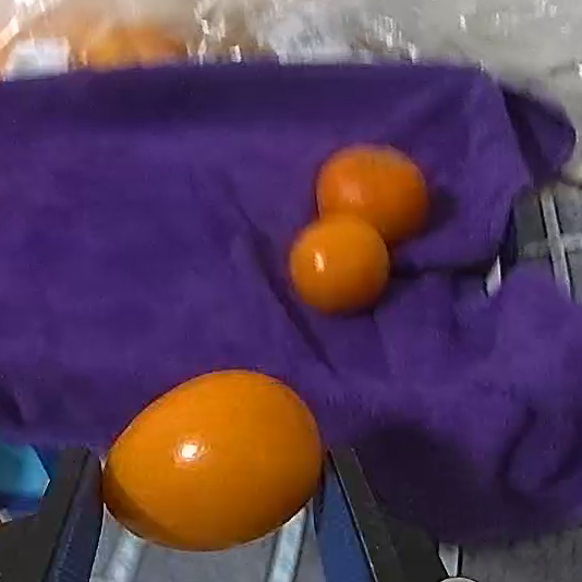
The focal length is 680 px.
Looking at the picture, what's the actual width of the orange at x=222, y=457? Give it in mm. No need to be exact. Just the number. 36
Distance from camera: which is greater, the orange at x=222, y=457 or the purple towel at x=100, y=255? purple towel
